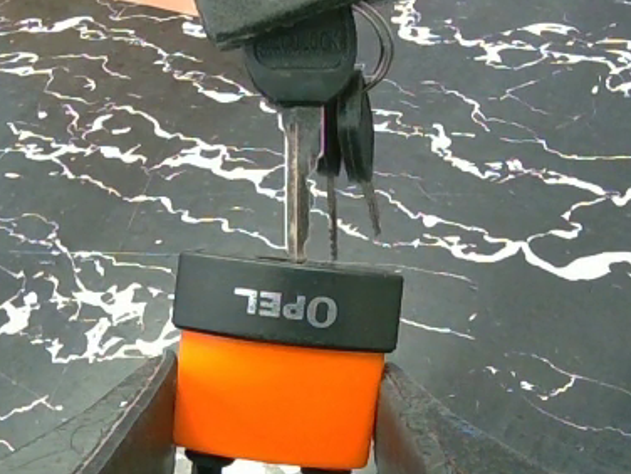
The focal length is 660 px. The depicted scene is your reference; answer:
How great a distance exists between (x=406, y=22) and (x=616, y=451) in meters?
0.299

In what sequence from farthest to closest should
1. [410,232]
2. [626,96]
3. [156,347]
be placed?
[626,96] > [410,232] > [156,347]

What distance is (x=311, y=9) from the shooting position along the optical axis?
0.404 feet

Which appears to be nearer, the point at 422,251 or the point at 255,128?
the point at 422,251

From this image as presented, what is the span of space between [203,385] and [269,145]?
249mm

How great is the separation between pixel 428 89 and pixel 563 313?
0.540ft

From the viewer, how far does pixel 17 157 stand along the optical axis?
0.395 meters

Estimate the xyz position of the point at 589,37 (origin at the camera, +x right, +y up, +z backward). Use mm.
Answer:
(154, 111, -388)

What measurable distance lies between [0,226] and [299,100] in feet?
0.904

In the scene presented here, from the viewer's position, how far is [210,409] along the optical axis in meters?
0.128

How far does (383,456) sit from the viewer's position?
12.3 cm

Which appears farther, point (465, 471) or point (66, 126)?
point (66, 126)

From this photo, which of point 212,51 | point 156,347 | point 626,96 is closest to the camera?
point 156,347

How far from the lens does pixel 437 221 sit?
0.305m

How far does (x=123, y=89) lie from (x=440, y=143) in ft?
0.695

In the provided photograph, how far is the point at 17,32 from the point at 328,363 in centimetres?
48.9

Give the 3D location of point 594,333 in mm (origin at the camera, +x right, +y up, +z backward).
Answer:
(106, -37, -252)

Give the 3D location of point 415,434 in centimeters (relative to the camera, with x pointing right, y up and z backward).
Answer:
(1.5, -3.0, -9.9)

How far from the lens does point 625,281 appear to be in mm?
266

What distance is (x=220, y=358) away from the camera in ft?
0.418

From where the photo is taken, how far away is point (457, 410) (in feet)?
0.777

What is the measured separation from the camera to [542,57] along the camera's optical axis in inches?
15.05

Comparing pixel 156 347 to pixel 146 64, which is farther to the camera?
pixel 146 64
